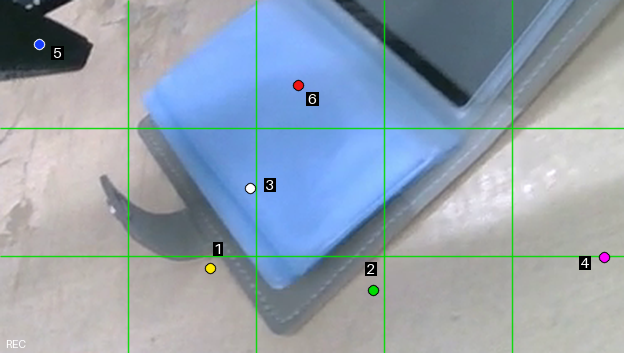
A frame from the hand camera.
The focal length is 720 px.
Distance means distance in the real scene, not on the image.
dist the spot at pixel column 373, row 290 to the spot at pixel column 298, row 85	7.3 centimeters
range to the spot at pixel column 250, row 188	23.8 centimeters
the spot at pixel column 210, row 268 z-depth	25.2 centimeters
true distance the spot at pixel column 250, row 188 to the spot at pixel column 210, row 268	3.5 centimeters
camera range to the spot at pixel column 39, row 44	19.5 centimeters
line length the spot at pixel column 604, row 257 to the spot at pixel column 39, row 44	16.4 centimeters
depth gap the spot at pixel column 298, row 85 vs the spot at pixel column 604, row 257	4.7 centimeters
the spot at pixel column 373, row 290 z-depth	22.6 centimeters
